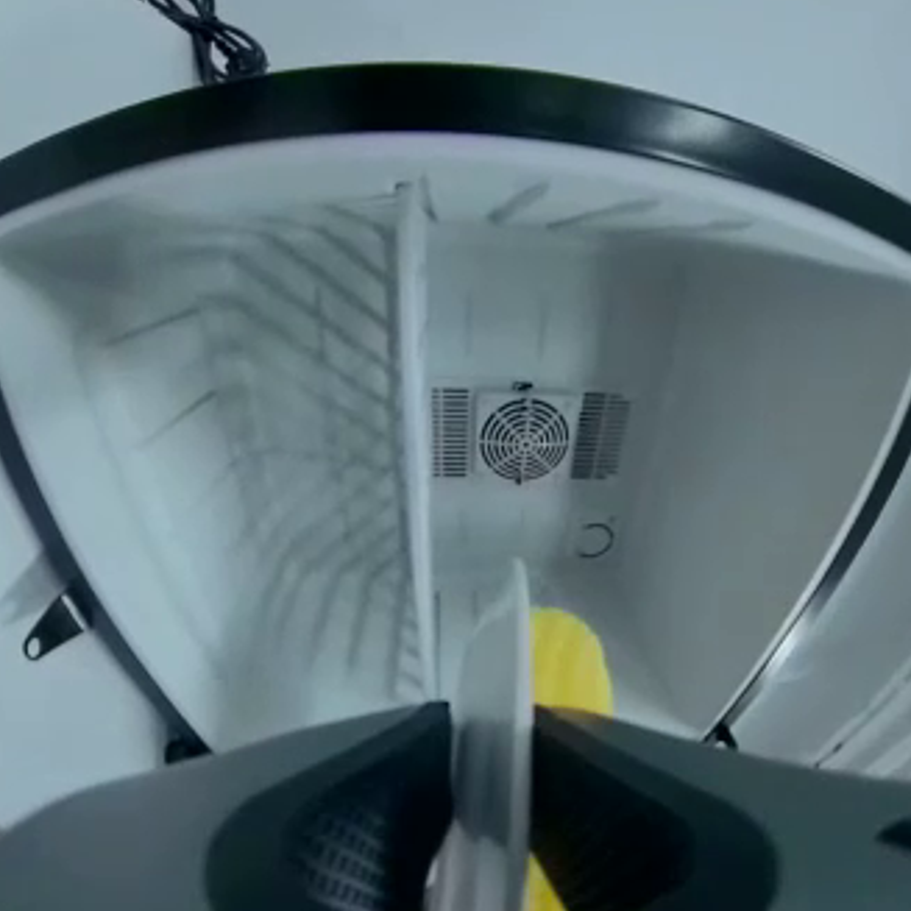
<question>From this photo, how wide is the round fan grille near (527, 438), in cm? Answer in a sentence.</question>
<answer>The physical width of the round fan grille near (527, 438) comes out to 8.3 centimetres.</answer>
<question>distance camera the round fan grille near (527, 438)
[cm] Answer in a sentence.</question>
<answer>Measured from the camera, the round fan grille near (527, 438) is 37.4 centimetres away.</answer>
